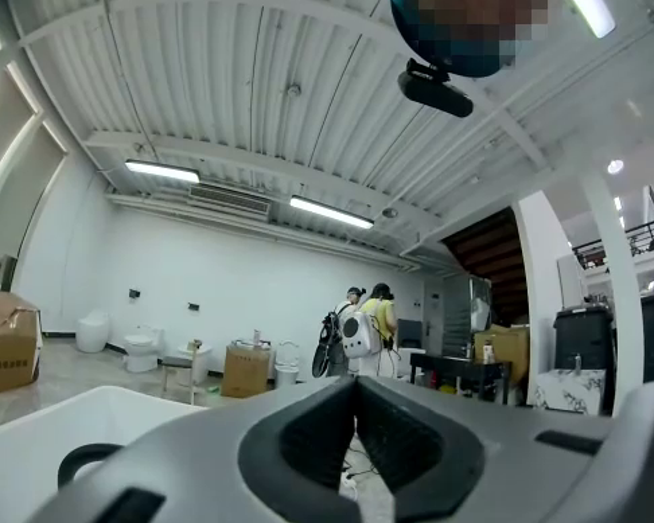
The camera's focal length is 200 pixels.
Of the two, the point at (518, 374) and the point at (194, 234), the farther is the point at (194, 234).
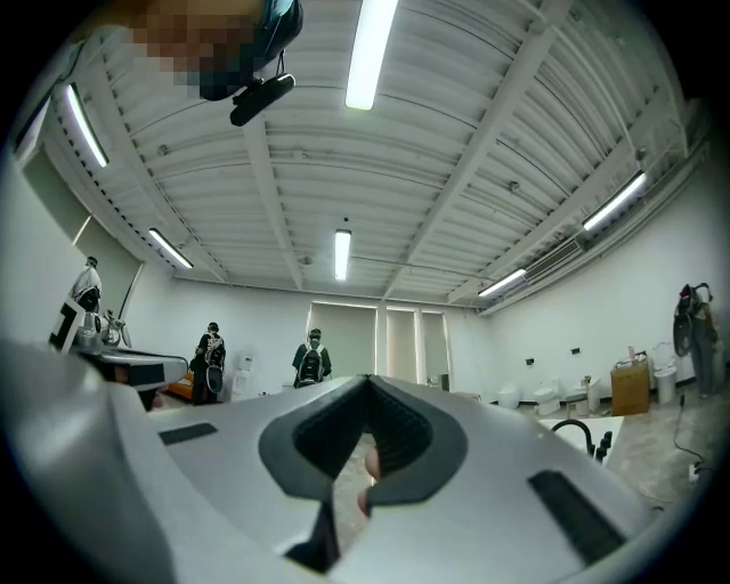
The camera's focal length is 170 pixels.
Of the two, the point at (395, 250) and the point at (410, 222), the farther is the point at (395, 250).
